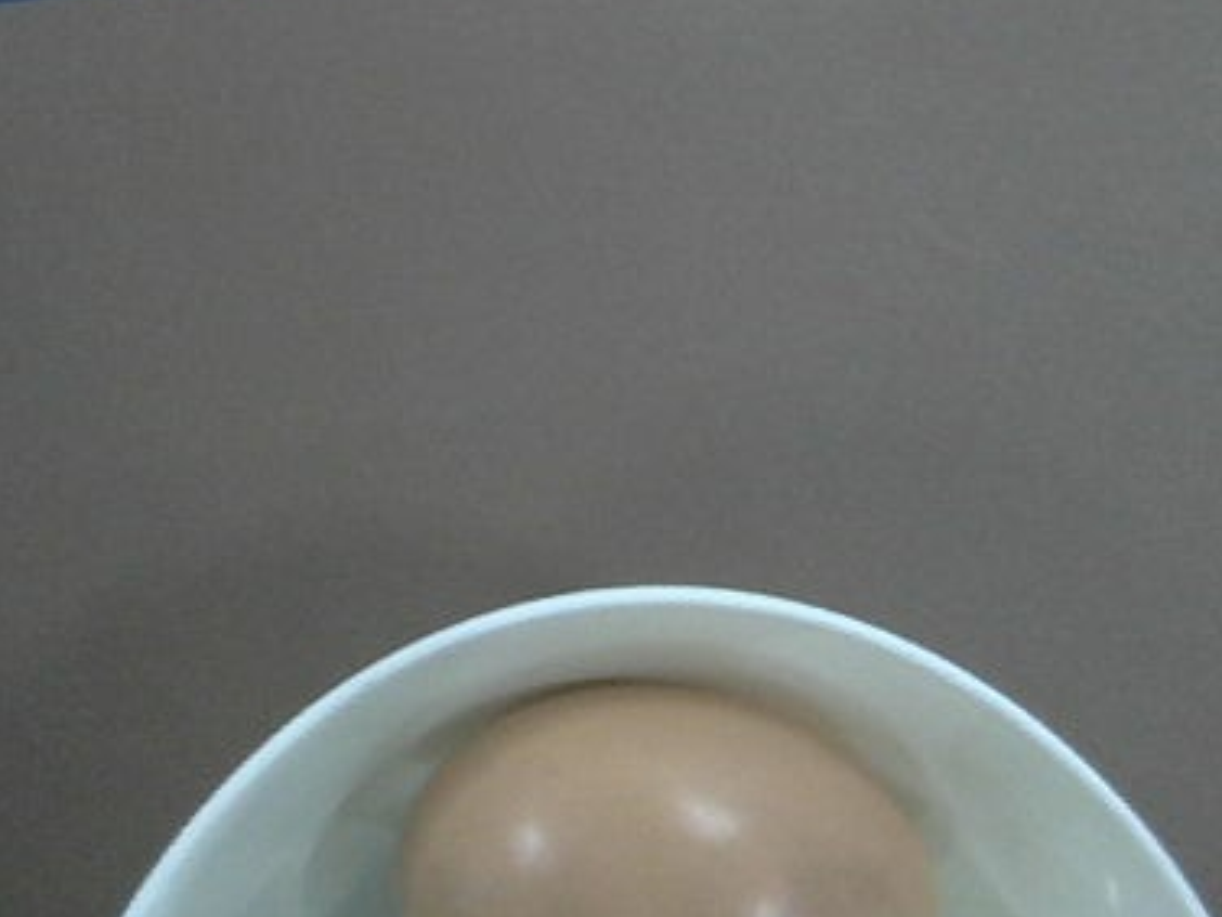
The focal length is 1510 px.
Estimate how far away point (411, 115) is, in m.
0.225
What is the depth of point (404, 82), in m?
0.227
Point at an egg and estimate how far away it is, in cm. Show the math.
Pixel: (661, 889)
Edge pixels: (401, 887), (934, 887)
Span in the image = 934 − 401 = 533 px
Real span ≈ 6.2 cm
Depth = focal length × real span ÷ span in the image = 1510 × 6.2 ÷ 533 = 17.6 cm
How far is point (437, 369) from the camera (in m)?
0.214
